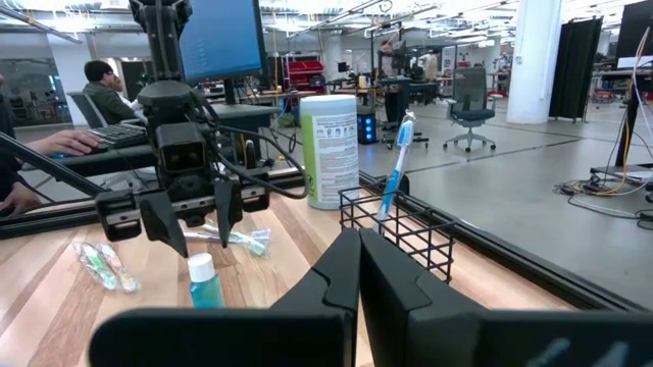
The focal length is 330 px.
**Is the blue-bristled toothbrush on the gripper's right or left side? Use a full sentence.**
The blue-bristled toothbrush lies to the gripper's right.

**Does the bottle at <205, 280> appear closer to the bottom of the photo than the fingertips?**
Yes.

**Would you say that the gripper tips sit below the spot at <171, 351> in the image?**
No.

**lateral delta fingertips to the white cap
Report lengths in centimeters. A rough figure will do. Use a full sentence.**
For the fingers to line up with the white cap, the hand should shift 12 cm left.

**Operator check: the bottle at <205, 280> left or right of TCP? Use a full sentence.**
The bottle at <205, 280> is positioned to the gripper's left.

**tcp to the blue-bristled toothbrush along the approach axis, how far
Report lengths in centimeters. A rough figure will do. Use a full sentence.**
The fingertips would draw even with the blue-bristled toothbrush after a forward move of 32 cm.

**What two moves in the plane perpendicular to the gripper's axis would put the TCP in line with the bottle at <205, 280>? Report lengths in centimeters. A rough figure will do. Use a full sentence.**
To line the gripper up with the bottle at <205, 280> in its own frame, it should move 12 cm left and 13 cm down.

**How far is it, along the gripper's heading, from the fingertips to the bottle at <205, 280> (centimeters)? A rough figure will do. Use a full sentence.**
For the fingertips to be even with the bottle at <205, 280>, the arm must advance 15 cm.

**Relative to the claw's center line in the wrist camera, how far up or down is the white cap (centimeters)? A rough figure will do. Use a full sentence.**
Viewed through the wrist-mounted camera, the white cap is displaced vertically from the gripper's boresight by 11 cm down.

